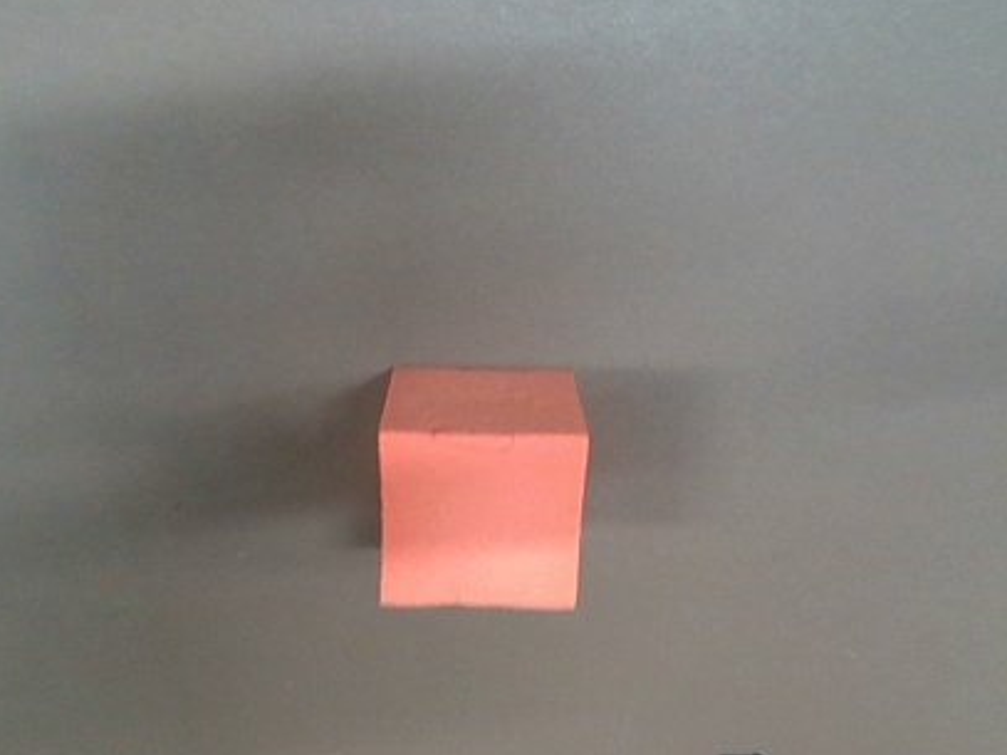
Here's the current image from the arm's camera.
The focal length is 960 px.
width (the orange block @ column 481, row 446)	6cm
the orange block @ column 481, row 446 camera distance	29cm
